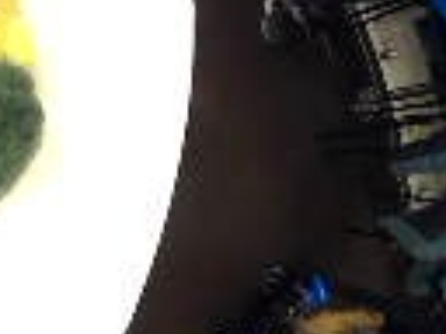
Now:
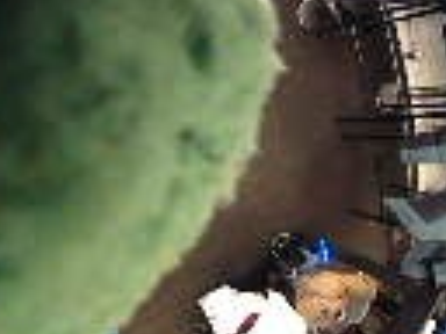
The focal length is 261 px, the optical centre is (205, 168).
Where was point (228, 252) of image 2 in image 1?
[215, 295]
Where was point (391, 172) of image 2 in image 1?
[382, 186]
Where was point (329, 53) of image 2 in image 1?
[300, 66]
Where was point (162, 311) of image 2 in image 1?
out of view
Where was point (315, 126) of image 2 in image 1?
[294, 148]
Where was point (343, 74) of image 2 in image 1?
[316, 86]
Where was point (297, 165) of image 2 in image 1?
[280, 192]
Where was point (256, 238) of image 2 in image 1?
[244, 273]
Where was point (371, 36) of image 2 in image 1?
[341, 41]
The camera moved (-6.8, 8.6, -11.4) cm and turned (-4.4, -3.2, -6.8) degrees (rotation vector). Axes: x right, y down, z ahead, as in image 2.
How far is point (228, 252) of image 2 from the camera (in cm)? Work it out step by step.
In image 1: (215, 295)
Lens distortion: too large to triangulate
Estimated depth ≈ 120.1 cm
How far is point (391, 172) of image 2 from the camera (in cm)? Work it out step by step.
In image 1: (382, 186)
Lens distortion: too large to triangulate
Estimated depth ≈ 167.7 cm
